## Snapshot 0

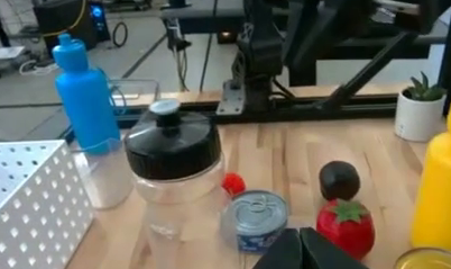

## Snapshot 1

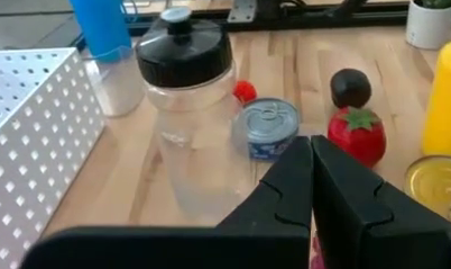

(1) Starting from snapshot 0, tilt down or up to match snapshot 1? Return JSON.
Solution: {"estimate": "down"}
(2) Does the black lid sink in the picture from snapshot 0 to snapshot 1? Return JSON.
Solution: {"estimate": "no"}
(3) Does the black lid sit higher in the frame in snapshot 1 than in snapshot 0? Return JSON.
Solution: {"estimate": "yes"}
